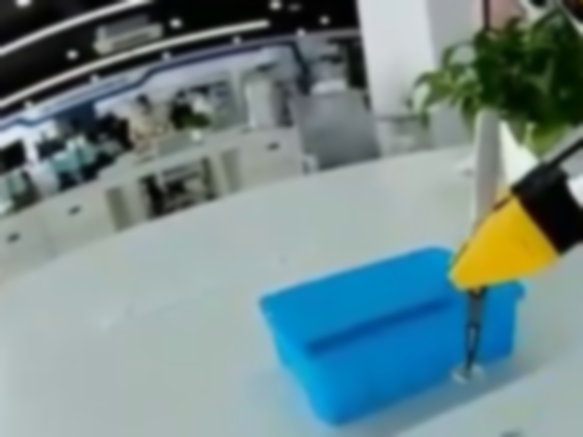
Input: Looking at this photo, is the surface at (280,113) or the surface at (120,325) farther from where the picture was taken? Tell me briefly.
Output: The surface at (280,113) is more distant.
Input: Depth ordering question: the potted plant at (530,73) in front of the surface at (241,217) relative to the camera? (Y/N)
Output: Y.
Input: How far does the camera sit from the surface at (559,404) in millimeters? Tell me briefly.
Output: About 255 mm.
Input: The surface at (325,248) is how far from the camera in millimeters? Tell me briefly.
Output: Maybe 625 mm.
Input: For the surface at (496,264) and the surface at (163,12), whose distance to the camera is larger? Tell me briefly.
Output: The surface at (163,12) is further.
